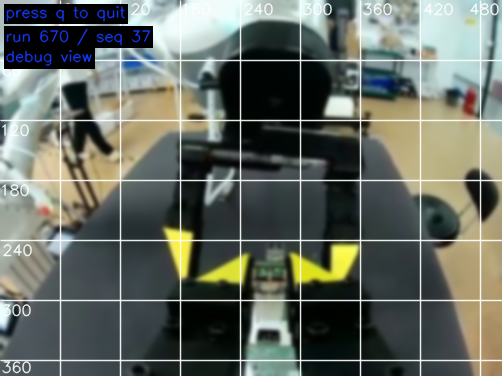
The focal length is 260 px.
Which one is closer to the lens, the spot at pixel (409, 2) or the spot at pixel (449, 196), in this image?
The spot at pixel (449, 196)

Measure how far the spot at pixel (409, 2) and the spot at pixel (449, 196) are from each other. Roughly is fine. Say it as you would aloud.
Twelve feet

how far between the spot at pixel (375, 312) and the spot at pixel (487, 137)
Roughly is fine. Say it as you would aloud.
Twelve feet

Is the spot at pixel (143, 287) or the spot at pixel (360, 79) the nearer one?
The spot at pixel (143, 287)

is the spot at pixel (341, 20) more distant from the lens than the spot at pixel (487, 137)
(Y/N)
N

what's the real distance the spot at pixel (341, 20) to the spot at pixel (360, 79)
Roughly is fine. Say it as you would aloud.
Five feet

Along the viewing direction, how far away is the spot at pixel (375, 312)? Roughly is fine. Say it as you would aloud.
One foot

